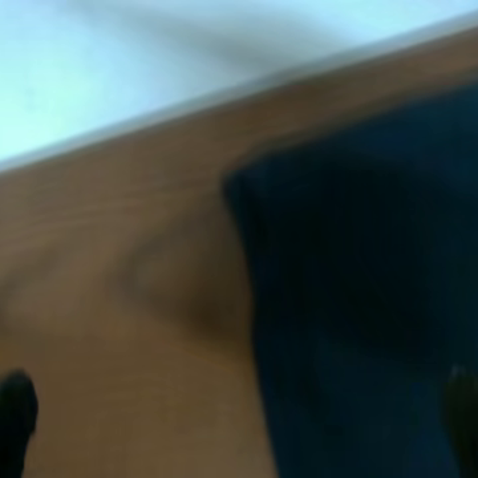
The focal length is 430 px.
Prompt: how far from the fabric at (450, 230) are the gripper tips right now
I need it in cm.
Response: About 16.7 centimeters.

